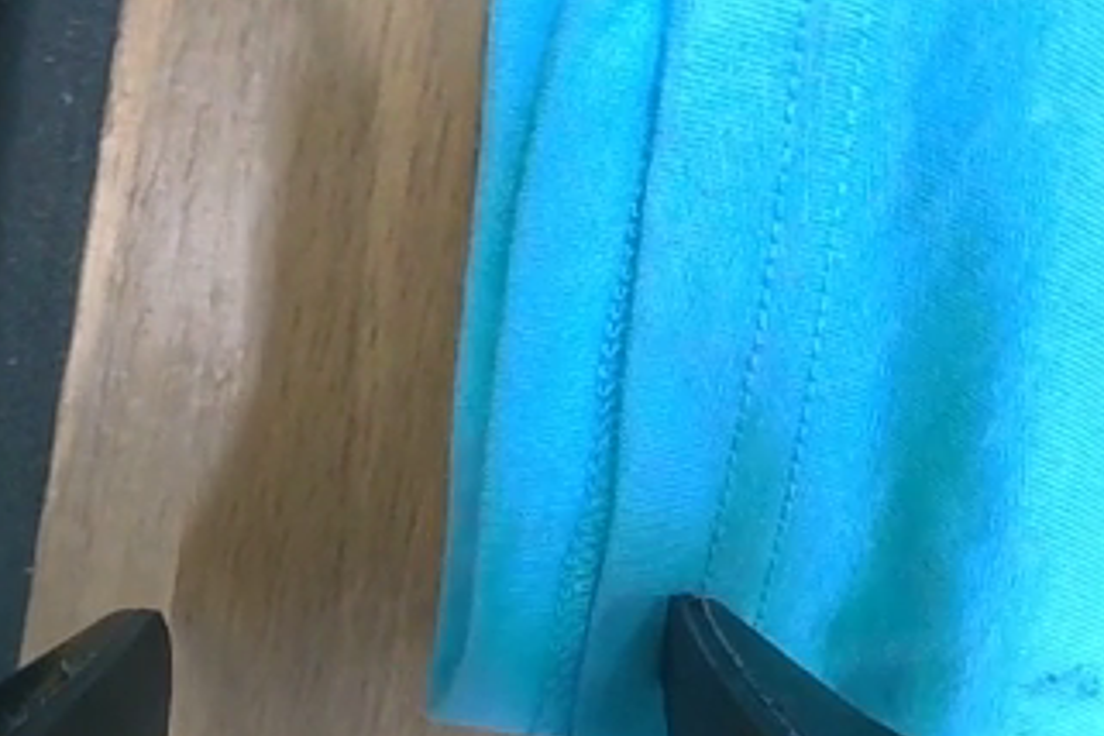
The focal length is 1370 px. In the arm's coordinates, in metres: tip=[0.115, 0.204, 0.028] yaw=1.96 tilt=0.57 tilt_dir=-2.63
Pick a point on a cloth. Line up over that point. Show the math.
Cloth: pixel (1016, 252)
Where the gripper would land: (419, 612)
Gap right in the image ≈ 0.060 m
Gap up in the image ≈ 0.041 m
Image right, in the arm's axes = (cos(yaw), sin(yaw)) = (cos(1.96), sin(1.96)) = (-0.379, 0.925)
Image up, in the arm's axes = (-sin(yaw), cos(yaw)) = (-0.925, -0.379)
Move = gap right × image right + gap up × image up = 0.060 × (-0.379, 0.925) + 0.041 × (-0.925, -0.379) = (-0.061, 0.040) m
New position = tip + move = (0.115, 0.204) + (-0.061, 0.040) = (0.054, 0.244) m
Length of the move = √((-0.061)² + 0.040²) = 0.073 m
Already lined up (within 0.02 m)? 0.073 ≥ 0.02, so no
